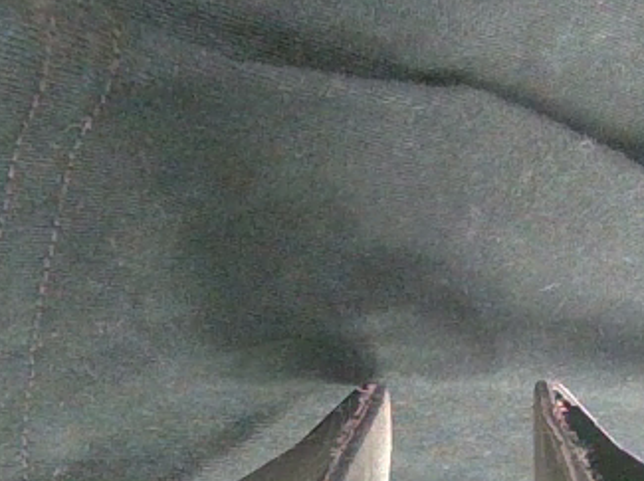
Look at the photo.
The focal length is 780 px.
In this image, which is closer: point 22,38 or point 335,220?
Point 22,38

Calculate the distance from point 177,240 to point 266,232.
0.6 inches

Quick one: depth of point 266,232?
5.1 inches

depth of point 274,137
4.6 inches

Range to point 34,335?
4.8 inches

